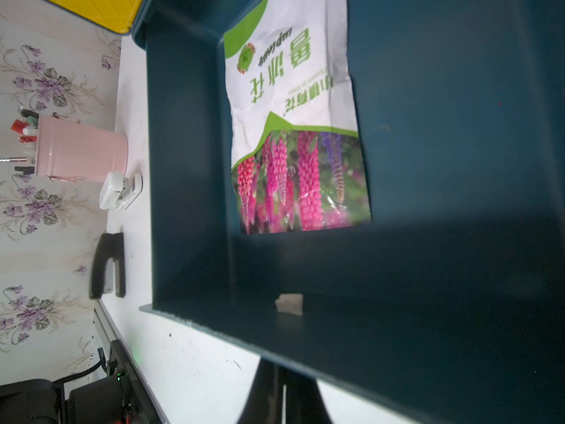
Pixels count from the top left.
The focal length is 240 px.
viewer distance to the spot at 509,310 (centimetres): 7.9
the spot at 212,183-the spot at 66,193 closer to camera: spot at 212,183
the spot at 263,37 range from camera (centimetres): 15.0
est. distance the spot at 509,310 to the spot at 505,230 (centimetres): 2.5
camera-to-spot at 512,130 distance (centimetres): 7.7
